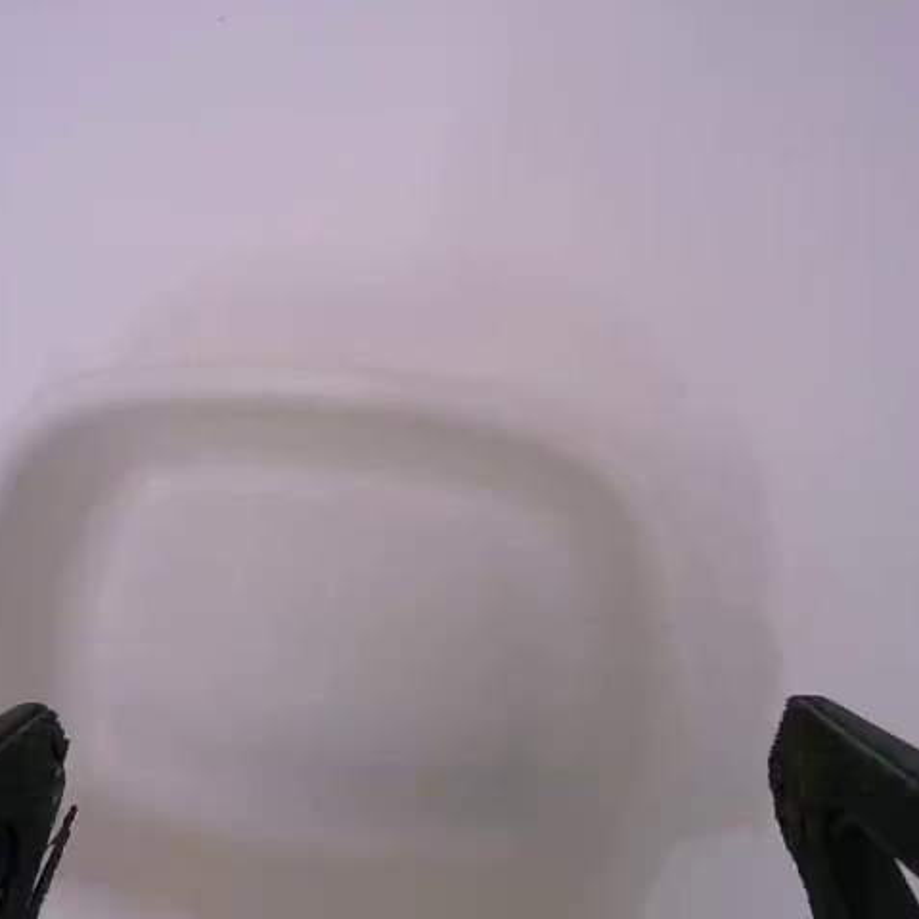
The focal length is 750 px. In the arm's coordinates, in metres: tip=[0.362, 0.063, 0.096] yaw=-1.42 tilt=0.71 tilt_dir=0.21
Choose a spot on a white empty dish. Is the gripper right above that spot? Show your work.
White empty dish: at (358, 594)
Spot straight below the gripper: (449, 697)
Error right in the picture ≈ -0.027 m
Error up in the picture ≈ 0.030 m
Picture right, in the arm's axes = (cos(yaw), sin(yaw)) = (cos(-1.42), sin(-1.42)) = (0.150, -0.989)
Picture up, in the arm's axes = (-sin(yaw), cos(yaw)) = (0.989, 0.150)
Move = error right * picture right + error up * picture up = -0.027 * (0.150, -0.989) + 0.030 * (0.989, 0.150) = (0.026, 0.031) m
Target = tip + move = (0.362, 0.063) + (0.026, 0.031) = (0.388, 0.094) m
Distance to move = sqrt(0.026^2 + 0.031^2) = 0.040 m
Lined up (within 0.02 m)? 0.040 >= 0.02, so no
